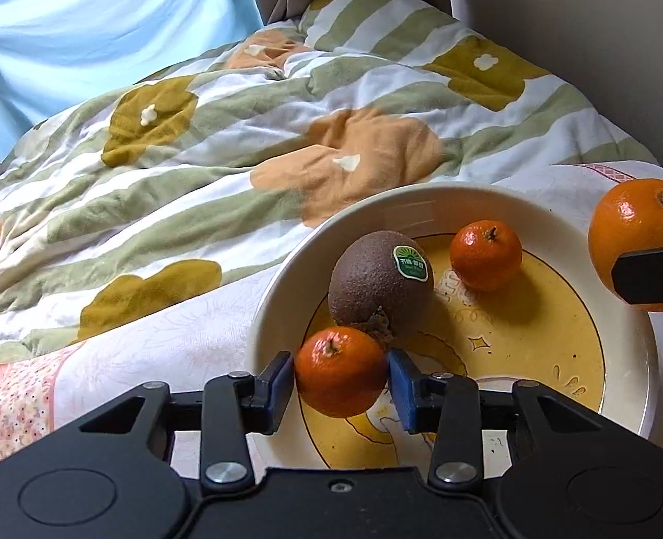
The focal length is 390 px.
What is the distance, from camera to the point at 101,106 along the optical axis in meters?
0.782

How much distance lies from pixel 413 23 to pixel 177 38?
0.797m

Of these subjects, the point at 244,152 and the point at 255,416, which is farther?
the point at 244,152

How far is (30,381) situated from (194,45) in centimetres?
122.2

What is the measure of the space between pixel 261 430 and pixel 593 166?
1.015 feet

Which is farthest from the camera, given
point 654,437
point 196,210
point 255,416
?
point 196,210

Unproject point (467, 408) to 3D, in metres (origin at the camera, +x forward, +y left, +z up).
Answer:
(0.086, -0.033, -0.034)

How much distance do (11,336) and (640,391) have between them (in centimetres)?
83.8

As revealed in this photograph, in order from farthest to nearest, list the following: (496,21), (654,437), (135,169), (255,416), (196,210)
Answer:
1. (496,21)
2. (135,169)
3. (196,210)
4. (654,437)
5. (255,416)

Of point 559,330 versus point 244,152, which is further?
point 244,152

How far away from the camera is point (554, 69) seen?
778mm

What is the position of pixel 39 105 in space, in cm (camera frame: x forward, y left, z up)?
(100.9, 104.5, 58.3)

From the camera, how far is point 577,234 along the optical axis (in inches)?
7.15

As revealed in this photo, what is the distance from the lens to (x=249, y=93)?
0.639 meters

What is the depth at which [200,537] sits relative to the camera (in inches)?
1.79

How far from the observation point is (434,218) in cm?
22.2

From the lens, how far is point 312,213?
1.687ft

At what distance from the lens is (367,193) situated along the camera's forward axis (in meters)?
0.515

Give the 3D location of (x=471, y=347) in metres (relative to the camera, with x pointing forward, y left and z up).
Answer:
(0.187, -0.071, -0.040)

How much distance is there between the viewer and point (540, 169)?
0.907 ft

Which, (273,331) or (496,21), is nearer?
(273,331)

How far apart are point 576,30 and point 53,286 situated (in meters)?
1.202

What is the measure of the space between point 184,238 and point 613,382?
525 millimetres
